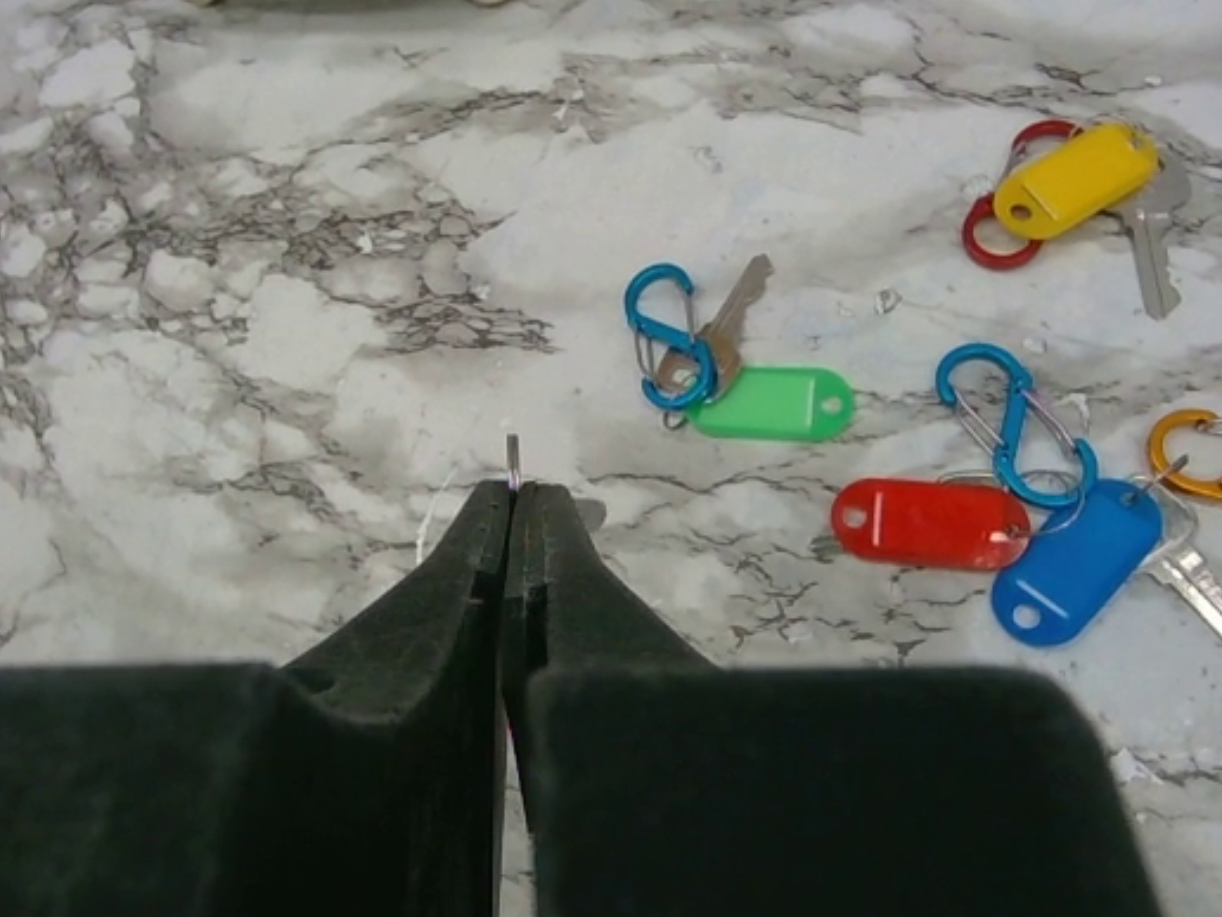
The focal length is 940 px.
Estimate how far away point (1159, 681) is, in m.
0.217
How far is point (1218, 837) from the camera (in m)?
0.202
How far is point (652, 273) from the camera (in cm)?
29.8
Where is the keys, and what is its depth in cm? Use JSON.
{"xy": [1211, 607], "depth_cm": 21.9}
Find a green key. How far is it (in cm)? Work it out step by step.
Location: (777, 401)
Endpoints: (721, 400), (851, 407)
Apparent span = √((851 − 721)² + (407 − 400)²) = 130 px
Actual span ≈ 3.7 cm
Depth = focal length × actual span ÷ apparent span = 940 × 3.7 ÷ 130 = 26.8 cm
